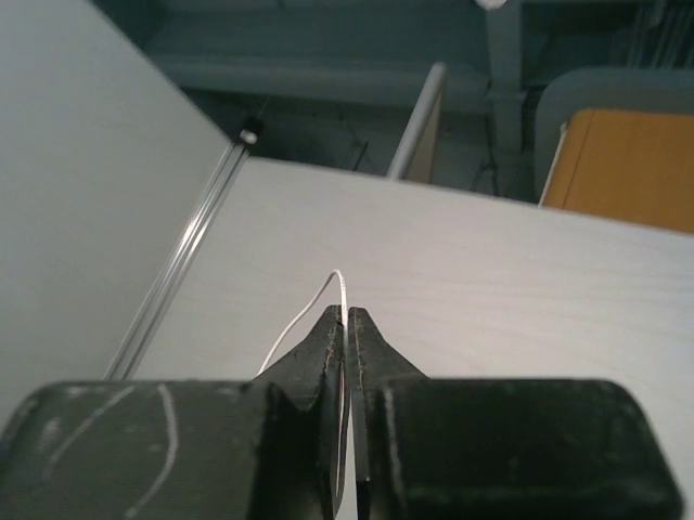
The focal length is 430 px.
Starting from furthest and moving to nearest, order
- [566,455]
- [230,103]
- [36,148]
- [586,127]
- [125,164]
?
[230,103]
[586,127]
[125,164]
[36,148]
[566,455]

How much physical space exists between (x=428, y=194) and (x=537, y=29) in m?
1.967

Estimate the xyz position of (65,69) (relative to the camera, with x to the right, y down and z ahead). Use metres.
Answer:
(-0.403, -0.275, 0.597)

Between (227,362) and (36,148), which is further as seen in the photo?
(227,362)

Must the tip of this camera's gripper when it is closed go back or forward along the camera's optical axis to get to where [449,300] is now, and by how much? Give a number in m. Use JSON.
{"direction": "forward", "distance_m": 0.446}

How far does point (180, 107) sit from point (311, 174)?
0.867ft

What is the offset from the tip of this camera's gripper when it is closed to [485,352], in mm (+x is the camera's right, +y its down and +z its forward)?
(182, 98, 404)

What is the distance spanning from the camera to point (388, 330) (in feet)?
2.015

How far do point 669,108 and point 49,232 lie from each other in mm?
1953

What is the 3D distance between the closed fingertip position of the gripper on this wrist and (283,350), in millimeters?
544

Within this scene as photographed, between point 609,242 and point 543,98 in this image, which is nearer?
point 609,242

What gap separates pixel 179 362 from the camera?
2.449ft

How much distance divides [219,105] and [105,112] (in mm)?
3844

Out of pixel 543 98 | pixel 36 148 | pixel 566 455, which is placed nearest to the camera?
pixel 566 455

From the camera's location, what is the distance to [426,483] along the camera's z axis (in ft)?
0.095

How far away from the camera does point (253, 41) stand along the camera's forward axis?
3.186 meters

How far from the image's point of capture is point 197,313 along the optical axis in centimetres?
77.2

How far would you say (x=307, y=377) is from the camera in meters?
0.082

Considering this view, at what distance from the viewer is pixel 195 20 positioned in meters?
3.670

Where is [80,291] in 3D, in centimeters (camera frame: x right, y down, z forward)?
(-43.8, 4.7, 68.7)

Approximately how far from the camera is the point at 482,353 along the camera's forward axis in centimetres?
55.4

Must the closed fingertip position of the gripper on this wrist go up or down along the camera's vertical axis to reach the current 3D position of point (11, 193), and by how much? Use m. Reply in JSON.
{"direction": "up", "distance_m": 0.114}

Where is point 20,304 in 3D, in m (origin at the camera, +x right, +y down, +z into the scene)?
(-0.482, 0.061, 0.615)

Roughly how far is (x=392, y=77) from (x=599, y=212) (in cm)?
143.5

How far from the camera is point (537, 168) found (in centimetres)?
219.4

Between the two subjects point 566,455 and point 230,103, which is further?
point 230,103

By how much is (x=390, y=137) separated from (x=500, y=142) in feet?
4.633
